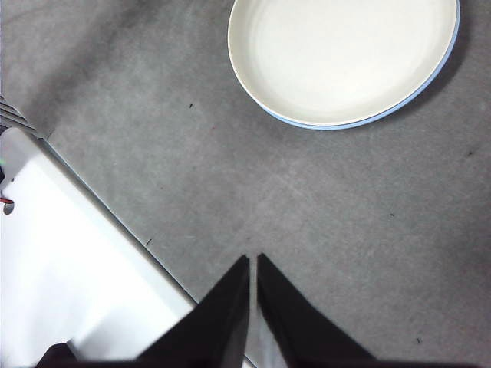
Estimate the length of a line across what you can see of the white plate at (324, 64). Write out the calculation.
True size: about 18.7 cm
Edge pixels: (232, 64), (443, 64)
Size in the image = 443 - 232 = 211 px
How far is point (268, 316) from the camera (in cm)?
9.5
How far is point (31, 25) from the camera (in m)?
0.53
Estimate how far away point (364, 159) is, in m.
0.31
